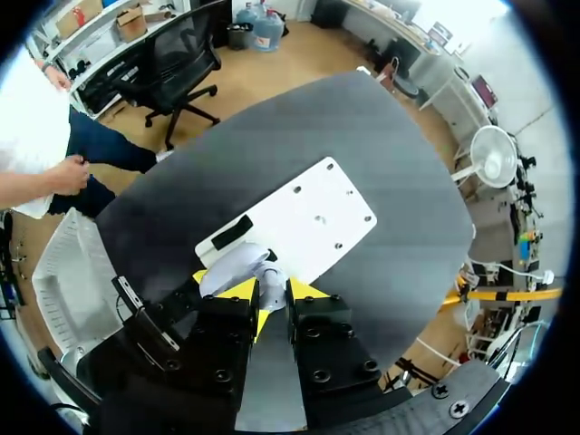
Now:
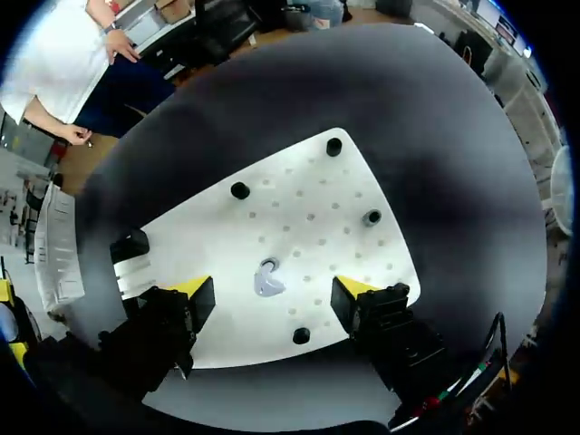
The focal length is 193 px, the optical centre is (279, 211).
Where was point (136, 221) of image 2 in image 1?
[218, 219]
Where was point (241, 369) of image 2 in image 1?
[315, 283]
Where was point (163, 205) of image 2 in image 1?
[244, 204]
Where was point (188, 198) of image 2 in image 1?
[263, 197]
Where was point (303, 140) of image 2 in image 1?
[316, 164]
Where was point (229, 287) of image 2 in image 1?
[302, 234]
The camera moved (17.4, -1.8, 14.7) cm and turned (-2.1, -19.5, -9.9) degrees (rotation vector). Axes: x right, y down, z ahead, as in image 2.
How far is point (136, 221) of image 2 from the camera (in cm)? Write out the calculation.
Same point in image 1: (218, 219)
Lens distortion: too large to triangulate
Estimated depth: about 17.9 cm
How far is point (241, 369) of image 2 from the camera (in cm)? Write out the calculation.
Same point in image 1: (315, 283)
Lens distortion: too large to triangulate
Estimated depth: about 13.0 cm
